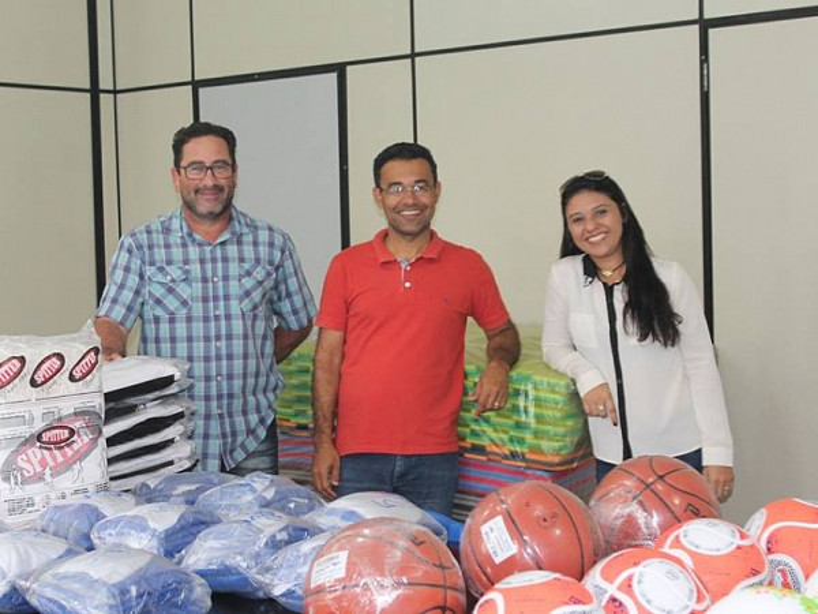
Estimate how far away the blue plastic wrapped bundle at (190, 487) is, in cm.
264.5
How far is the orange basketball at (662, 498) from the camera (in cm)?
213.9
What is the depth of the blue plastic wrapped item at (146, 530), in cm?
222.5
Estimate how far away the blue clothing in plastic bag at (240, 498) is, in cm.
248.8
